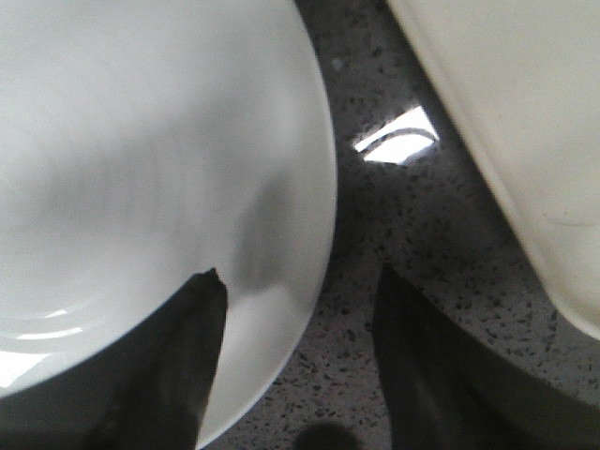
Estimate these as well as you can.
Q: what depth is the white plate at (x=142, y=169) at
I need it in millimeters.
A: It's roughly 126 millimeters from the lens.
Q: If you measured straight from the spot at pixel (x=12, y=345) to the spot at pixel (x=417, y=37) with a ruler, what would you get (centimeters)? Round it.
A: Roughly 15 centimeters in a straight line.
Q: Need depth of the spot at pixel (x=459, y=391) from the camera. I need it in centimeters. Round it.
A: Roughly 8 centimeters.
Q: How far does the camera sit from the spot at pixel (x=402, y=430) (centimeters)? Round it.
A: The camera is 10 centimeters from the spot at pixel (x=402, y=430).
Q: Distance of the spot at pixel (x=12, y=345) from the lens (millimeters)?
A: That's 140 millimeters.
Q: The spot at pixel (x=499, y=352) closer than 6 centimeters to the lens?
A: No
